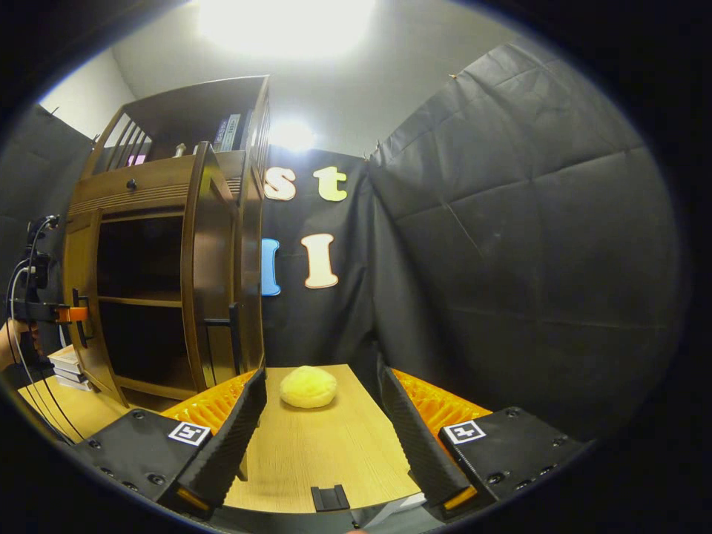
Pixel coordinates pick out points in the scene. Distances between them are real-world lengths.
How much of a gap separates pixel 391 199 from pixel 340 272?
1.698ft

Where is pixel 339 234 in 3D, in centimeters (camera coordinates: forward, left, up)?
(132.0, 9.1, 20.6)

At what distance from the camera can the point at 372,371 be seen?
111.2 cm

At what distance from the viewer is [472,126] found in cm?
60.1

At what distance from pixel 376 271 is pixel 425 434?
3.587 feet

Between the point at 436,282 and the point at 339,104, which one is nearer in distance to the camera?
the point at 436,282

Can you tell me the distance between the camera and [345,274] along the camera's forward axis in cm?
130.2

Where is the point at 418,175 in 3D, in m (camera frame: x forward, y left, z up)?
(0.910, -0.273, 0.432)

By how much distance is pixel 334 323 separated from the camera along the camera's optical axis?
1.257 meters

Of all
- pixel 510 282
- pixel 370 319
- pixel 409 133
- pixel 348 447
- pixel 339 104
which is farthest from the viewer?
pixel 339 104

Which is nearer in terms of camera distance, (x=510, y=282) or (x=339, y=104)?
(x=510, y=282)

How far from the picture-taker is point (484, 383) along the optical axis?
55.7 cm

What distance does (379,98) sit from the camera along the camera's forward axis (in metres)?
1.578

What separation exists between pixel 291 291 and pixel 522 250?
1.055 metres

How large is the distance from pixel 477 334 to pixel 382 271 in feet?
1.940

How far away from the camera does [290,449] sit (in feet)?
1.219

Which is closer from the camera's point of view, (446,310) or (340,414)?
(340,414)

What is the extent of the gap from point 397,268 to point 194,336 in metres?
0.962

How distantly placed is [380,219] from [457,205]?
21.66 inches

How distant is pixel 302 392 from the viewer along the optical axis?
56.9cm

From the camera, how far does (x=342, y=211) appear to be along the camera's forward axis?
1.353 meters

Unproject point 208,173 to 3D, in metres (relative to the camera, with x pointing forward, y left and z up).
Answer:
(0.194, 0.149, 0.114)

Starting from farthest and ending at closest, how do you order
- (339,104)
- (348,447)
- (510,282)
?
1. (339,104)
2. (510,282)
3. (348,447)
